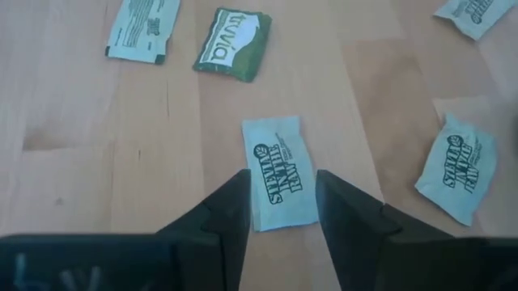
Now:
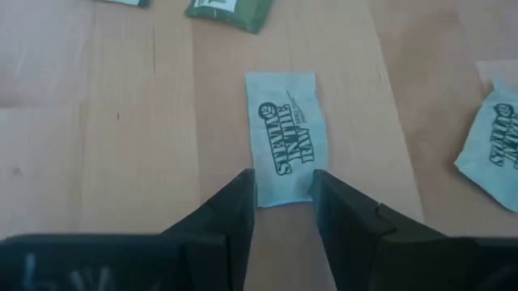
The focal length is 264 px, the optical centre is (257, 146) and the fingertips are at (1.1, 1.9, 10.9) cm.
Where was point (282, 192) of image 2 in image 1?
[275, 218]
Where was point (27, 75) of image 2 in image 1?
[67, 122]
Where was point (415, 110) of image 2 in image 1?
[383, 142]
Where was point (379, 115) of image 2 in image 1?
[352, 149]
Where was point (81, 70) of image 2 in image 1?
[110, 117]
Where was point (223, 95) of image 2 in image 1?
[225, 138]
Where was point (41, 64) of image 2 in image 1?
[78, 113]
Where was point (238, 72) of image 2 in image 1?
[236, 117]
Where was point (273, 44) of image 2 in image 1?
[264, 92]
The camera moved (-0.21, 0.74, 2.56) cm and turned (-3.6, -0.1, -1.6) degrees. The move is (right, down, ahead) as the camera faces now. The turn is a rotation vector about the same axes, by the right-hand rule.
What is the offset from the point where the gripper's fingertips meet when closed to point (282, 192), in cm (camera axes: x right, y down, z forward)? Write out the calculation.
Match in image 1: (275, 218)
Lens distortion: small
Corrected for the turn = (275, 218) rotated by (3.6, 0.1, 1.6) degrees = (273, 201)
Shift in x = 273 - 282 = -9 px, too small to triangulate
Estimated depth: about 10.3 cm
Right of the camera = (x - centre x) * depth / focal length = (282 - 257) * 10.3 / 264 = 1.0 cm
Down from the camera = (y - centre y) * depth / focal length = (192 - 146) * 10.3 / 264 = 1.8 cm
Offset = (right, down, depth) - fingertips = (1.0, 1.8, 10.3) - (1.1, 1.9, 10.9) = (-0.1, -0.1, -0.6) cm
Between the fingers? yes
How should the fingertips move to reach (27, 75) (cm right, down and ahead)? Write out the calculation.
Match in image 1: (67, 122)
Lens distortion: small
Corrected for the turn = (67, 122) rotated by (3.6, 0.1, 1.6) degrees = (67, 100)
Shift in x = 67 - 27 = 40 px
Pixels from centre = 67 - 257 = -190 px
Depth = (focal length * move right - pixels from centre * move ahead) / shift = (264 * (-0.21) - (-190) * 2.56) / 40 = (-55.44 - (-486.4)) / 40 = 430.96 / 40 = 10.8 cm
Right of the camera: about -9.6 cm
Down from the camera: about -2.9 cm
Offset = (right, down, depth) - fingertips = (-9.6, -2.9, 10.8) - (1.1, 1.9, 10.9) = (-10.7, -4.8, -0.1) cm
Between the fingers? no
